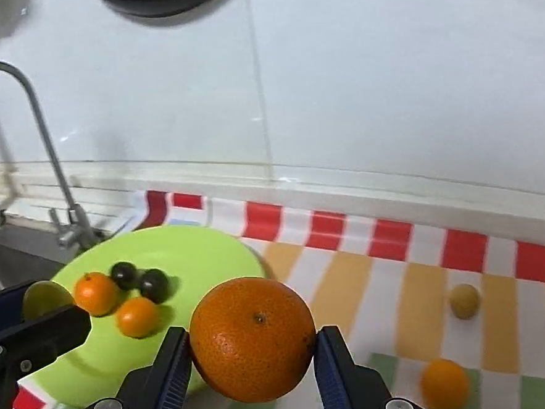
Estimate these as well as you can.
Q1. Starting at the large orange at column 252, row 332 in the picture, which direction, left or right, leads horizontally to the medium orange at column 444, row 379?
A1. right

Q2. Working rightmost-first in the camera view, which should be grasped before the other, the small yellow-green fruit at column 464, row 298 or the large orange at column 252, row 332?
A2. the small yellow-green fruit

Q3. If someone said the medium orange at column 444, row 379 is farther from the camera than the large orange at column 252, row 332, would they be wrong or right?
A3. right

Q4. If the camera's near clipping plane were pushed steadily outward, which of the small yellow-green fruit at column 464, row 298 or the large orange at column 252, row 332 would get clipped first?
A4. the large orange

